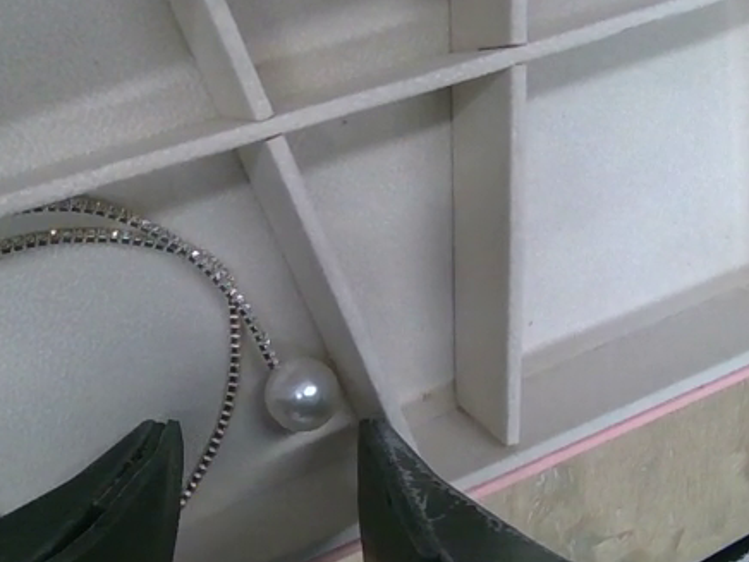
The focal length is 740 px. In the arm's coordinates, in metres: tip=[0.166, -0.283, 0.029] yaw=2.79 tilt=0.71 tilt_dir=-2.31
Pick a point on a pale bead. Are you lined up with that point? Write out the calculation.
Pale bead: at (303, 387)
Where the gripper would land if lowered straight down: (253, 419)
Offset right in the picture: about 0.009 m
Offset up in the picture: about 0.008 m
Picture right, in the arm's axes = (cos(yaw), sin(yaw)) = (cos(2.79), sin(2.79)) = (-0.939, 0.344)
Picture up, in the arm's axes = (-sin(yaw), cos(yaw)) = (-0.344, -0.939)
Move = offset right * picture right + offset up * picture up = 0.009 * (-0.939, 0.344) + 0.008 * (-0.344, -0.939) = (-0.011, -0.004) m
Target = tip + move = (0.166, -0.283) + (-0.011, -0.004) = (0.155, -0.287) m
Distance to move = sqrt((-0.011)^2 + (-0.004)^2) = 0.012 m
Lined up (within 0.02 m)? 0.012 < 0.02, so yes
